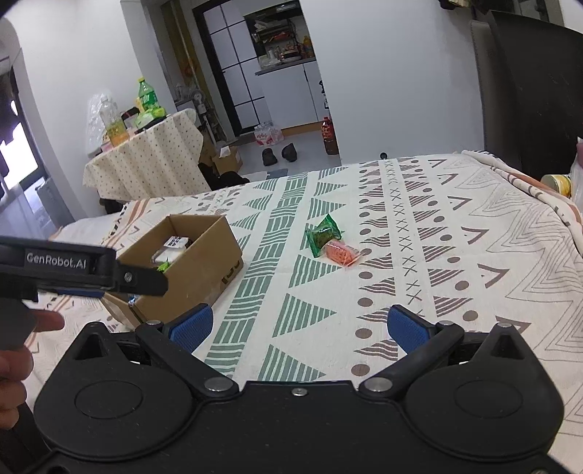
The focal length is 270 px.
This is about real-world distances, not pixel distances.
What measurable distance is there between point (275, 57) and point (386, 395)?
3.140 m

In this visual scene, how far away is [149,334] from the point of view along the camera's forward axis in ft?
0.245

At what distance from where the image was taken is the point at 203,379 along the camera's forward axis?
57mm

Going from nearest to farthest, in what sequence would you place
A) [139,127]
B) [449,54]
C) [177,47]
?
[139,127], [449,54], [177,47]

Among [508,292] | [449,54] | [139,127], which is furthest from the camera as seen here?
[449,54]

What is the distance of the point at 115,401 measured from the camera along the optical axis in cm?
4.1

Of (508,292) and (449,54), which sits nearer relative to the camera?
(508,292)

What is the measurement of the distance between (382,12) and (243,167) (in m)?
1.714

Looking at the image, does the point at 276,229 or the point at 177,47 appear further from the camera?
the point at 177,47

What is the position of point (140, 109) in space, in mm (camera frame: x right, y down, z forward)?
(-814, -665, 1108)

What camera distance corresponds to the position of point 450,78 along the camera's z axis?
3.673ft

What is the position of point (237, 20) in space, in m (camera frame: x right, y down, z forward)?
(-0.742, -2.611, 2.395)

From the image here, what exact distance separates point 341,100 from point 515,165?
1.113 m

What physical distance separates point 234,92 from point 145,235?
3.240 metres

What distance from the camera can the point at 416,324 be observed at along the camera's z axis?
10.1 cm

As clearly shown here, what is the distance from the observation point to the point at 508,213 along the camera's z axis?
1.041 feet

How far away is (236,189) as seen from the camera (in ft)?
2.360

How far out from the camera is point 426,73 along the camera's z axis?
1.146 metres

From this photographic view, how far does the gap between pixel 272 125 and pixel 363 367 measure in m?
2.731

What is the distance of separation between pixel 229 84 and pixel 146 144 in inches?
103.72

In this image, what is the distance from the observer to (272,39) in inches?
97.05

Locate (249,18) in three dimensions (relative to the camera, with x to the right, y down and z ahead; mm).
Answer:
(-557, -2469, 2256)

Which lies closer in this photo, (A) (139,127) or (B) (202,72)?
(A) (139,127)
